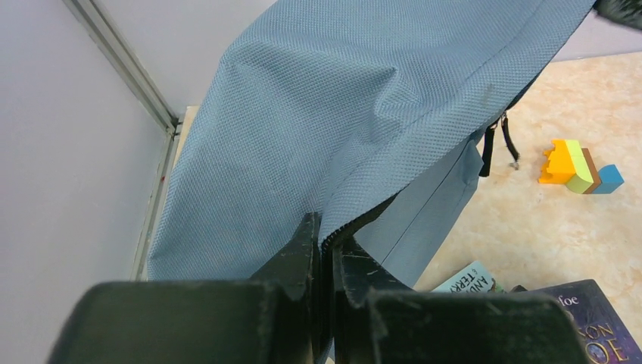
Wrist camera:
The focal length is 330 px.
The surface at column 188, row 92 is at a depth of 25.9 inches.
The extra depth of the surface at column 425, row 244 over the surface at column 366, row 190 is 8.4 inches.
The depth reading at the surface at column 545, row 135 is 21.7 inches.
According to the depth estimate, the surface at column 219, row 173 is 5.1 inches from the camera.
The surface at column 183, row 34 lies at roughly 21.9 inches from the camera.
